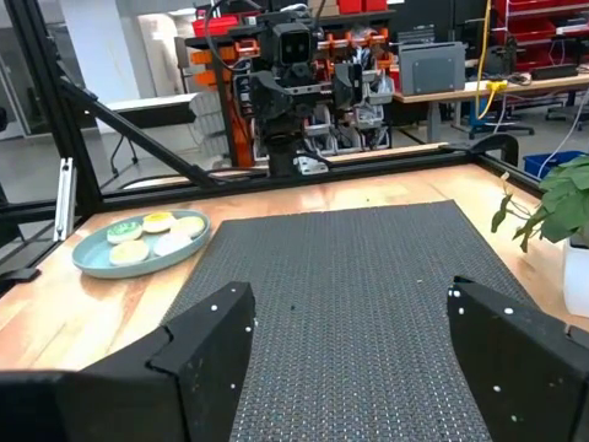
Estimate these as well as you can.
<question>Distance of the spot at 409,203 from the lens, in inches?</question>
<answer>Estimated at 23.7 inches.</answer>
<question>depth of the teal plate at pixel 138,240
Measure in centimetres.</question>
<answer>About 58.6 centimetres.</answer>
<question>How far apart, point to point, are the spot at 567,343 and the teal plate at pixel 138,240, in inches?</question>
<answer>Looks like 23.2 inches.</answer>
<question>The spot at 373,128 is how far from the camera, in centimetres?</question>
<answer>The spot at 373,128 sits about 225.9 centimetres away.</answer>
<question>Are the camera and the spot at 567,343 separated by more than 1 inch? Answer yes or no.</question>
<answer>yes</answer>
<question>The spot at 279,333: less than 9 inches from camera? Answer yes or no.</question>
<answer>no</answer>
